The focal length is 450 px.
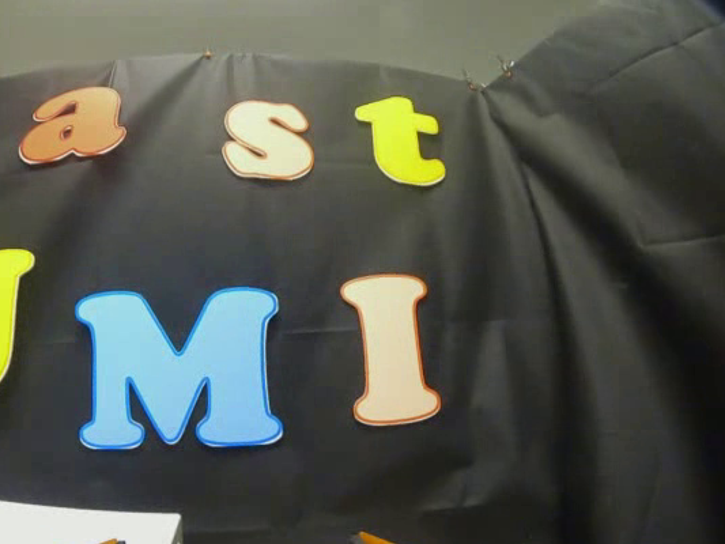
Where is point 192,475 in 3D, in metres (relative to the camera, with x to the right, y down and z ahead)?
(-0.255, 0.360, 0.569)

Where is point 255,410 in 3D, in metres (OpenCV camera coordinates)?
(-0.166, 0.248, 0.640)

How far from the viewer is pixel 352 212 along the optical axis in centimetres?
82.6

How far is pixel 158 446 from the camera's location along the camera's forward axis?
1.856 ft

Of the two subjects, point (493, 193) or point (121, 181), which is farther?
point (493, 193)

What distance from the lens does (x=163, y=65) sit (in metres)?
0.825

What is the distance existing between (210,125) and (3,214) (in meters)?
0.446

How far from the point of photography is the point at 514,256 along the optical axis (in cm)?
85.7

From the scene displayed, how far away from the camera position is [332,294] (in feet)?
2.479

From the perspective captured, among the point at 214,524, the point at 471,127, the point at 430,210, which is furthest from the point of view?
the point at 471,127

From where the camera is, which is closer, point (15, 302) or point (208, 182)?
point (15, 302)

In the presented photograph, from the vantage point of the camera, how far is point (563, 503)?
0.671 meters

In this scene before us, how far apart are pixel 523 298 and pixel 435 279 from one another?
183 millimetres

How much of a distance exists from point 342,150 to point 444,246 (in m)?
0.296

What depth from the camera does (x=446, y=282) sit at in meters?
0.833

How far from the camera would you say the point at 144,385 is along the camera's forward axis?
1.939 feet

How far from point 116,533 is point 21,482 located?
0.259 m

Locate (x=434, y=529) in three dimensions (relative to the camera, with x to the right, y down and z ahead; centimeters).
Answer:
(17.0, 51.4, 66.6)

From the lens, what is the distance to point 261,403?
25.49 inches

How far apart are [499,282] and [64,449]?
869 mm

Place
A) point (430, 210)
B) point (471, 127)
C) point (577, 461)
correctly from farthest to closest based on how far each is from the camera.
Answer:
point (471, 127) → point (430, 210) → point (577, 461)

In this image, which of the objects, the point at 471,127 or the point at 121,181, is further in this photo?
the point at 471,127

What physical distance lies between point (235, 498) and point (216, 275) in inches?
16.67
